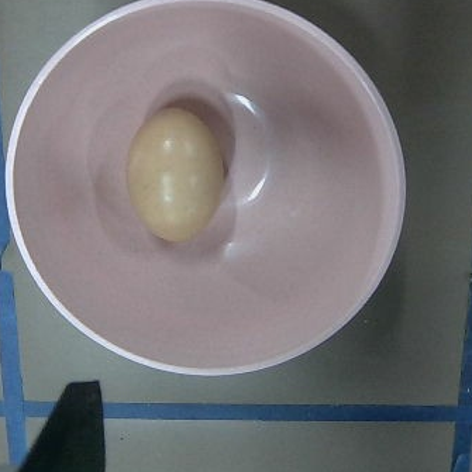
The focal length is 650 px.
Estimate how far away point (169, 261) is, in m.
0.306
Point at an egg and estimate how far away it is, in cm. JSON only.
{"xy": [175, 164], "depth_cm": 27.4}
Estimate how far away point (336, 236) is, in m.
0.282
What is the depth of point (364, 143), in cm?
26.0
